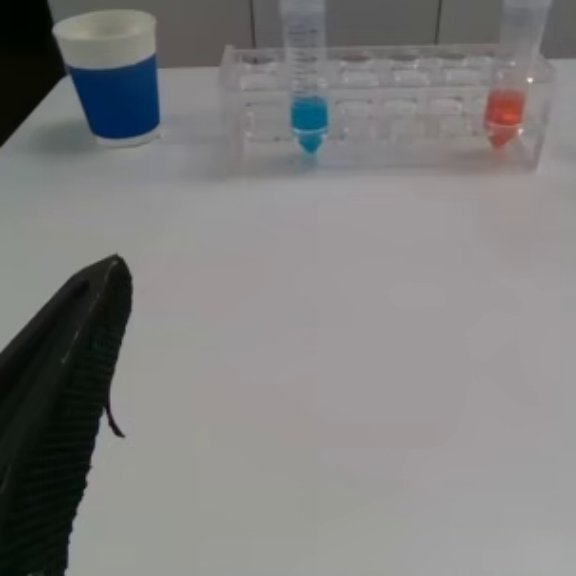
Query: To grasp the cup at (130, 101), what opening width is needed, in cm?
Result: 6.4 centimetres
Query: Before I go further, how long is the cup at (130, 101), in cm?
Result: 10.6 centimetres
